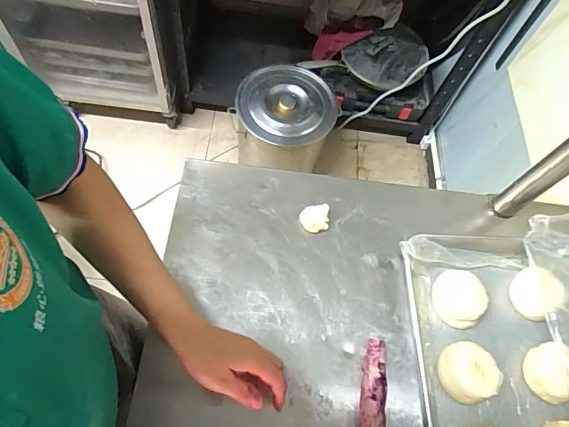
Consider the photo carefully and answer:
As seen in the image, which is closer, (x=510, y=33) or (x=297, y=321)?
(x=297, y=321)

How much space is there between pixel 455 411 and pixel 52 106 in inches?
22.46

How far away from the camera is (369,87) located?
5.003 feet

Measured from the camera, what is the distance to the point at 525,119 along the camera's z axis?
1.343m

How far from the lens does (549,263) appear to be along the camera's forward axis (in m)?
0.601

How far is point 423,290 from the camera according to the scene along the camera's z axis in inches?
23.81

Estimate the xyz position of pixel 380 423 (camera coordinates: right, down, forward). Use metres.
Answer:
(0.115, 0.250, 0.519)

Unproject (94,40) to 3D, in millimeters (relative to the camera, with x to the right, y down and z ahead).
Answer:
(-635, -580, 1380)

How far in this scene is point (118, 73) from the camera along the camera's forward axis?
1496mm

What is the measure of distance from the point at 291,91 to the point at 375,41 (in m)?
0.418

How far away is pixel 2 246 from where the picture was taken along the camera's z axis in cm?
23.5

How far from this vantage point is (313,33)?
5.773 ft

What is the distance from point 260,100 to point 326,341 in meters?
0.951

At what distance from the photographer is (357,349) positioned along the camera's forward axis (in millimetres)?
569

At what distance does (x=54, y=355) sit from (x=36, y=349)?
0.071 ft

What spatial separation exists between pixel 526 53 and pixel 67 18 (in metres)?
1.409

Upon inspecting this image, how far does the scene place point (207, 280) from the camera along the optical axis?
58.8 centimetres

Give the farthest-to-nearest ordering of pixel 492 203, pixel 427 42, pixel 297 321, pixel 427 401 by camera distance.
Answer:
pixel 427 42
pixel 492 203
pixel 297 321
pixel 427 401

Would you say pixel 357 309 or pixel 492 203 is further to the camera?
pixel 492 203

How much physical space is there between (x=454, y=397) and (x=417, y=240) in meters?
0.201

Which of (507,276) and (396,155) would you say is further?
(396,155)

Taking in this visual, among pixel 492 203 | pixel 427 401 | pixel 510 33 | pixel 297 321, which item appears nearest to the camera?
pixel 427 401

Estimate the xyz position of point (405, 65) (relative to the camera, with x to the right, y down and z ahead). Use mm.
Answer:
(442, -540, 1495)
